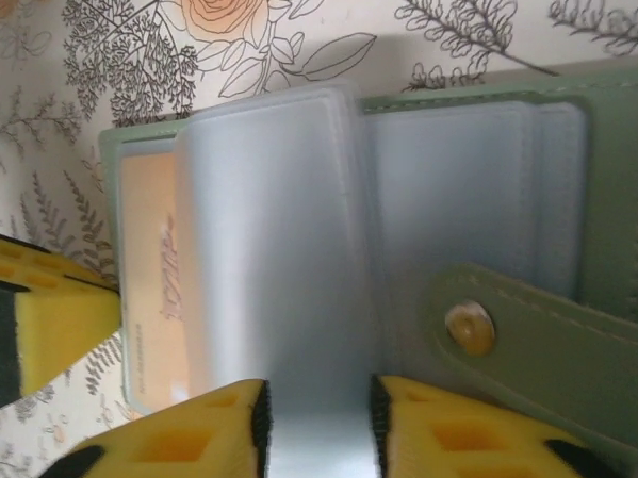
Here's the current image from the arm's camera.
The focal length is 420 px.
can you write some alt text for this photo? an open green card holder with plastic sleeves on a flower-print surface, seen past yellow gripper fingers.
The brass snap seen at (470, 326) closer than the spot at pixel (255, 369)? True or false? true
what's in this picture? a green wallet-like holder with cloudy plastic sleeves and a snap strap lies open on a floral-patterned surface, with yellow and black gripper fingers in view.
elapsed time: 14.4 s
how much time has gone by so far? 14.4 seconds
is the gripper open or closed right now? it's open, with a gap between the two fingers at the bottom.
